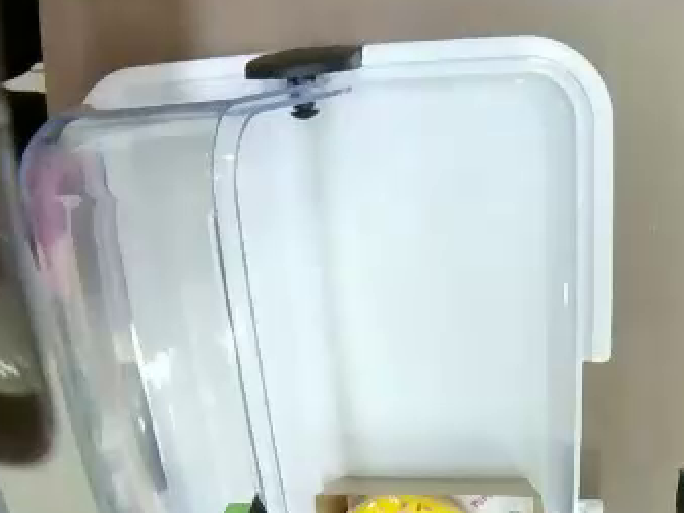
(1) the depth at point (x=377, y=463)?
A. 465 millimetres
B. 132 millimetres
C. 70 millimetres
D. 247 millimetres
Solution: A.
(2) Along the viewing direction, how far away is point (x=493, y=469)?
A. 96 millimetres
B. 446 millimetres
C. 267 millimetres
D. 160 millimetres
Solution: B.
(3) Of point (x=603, y=84) and point (x=391, y=310), which one is farther from the camera?
A. point (x=391, y=310)
B. point (x=603, y=84)
Solution: A.
(4) How much distance separates the camera from point (x=397, y=80)?
A. 2737 millimetres
B. 381 millimetres
C. 736 millimetres
D. 1419 millimetres
Solution: B.
(5) Find the distance between point (x=106, y=169) and the camera.
A. 53 millimetres
B. 220 millimetres
C. 108 millimetres
D. 448 millimetres
Solution: D.
(6) At what distance from the camera does point (x=619, y=241) appear?
A. 393 millimetres
B. 670 millimetres
Solution: A.
